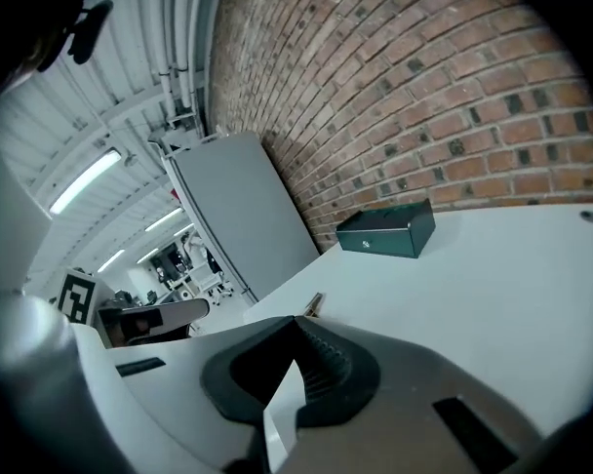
Input: Taking depth into account, what's the distance between the surface at (x=194, y=252) and the surface at (x=211, y=159)? In cm, please. Round it. Reply in plain English.
Output: The actual distance between the surface at (x=194, y=252) and the surface at (x=211, y=159) is close to 216 centimeters.
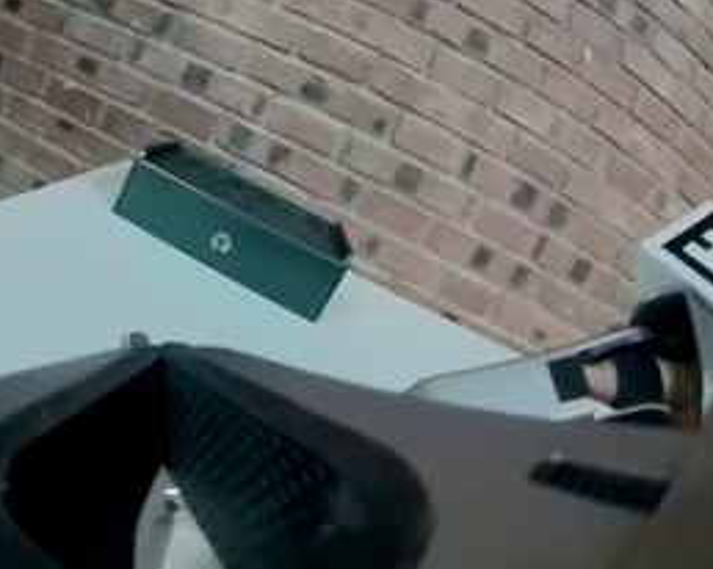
Input: Taking depth into account, what's the distance between the surface at (x=183, y=114) and the surface at (x=493, y=249)? In cm, please. Round it. Reply in plain English.
Output: The actual distance between the surface at (x=183, y=114) and the surface at (x=493, y=249) is close to 55 centimeters.
